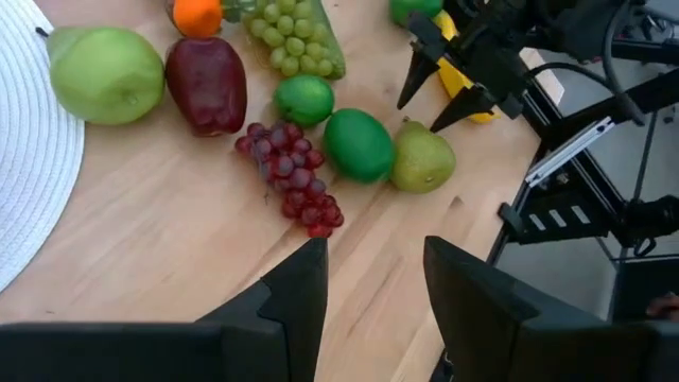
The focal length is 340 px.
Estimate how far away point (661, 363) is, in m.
0.04
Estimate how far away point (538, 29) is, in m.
0.34
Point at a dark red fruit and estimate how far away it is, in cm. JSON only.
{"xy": [314, 155], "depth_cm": 32.7}
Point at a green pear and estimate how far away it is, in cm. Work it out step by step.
Position in the image: (107, 72)
Edges: (105, 28), (105, 123)
Span in the image = 123 - 28 = 95 px
True span ≈ 6.7 cm
Distance from the camera = focal length · true span / span in the image = 340 · 6.7 / 95 = 24.0 cm
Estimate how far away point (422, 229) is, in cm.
42.5
